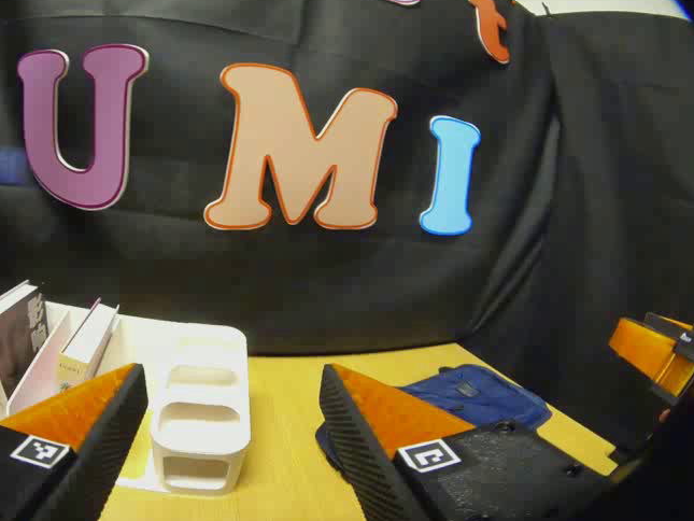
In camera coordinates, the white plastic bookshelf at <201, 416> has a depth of 32 centimetres.
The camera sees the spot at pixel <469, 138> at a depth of 69 centimetres.
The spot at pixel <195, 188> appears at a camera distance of 49 centimetres.
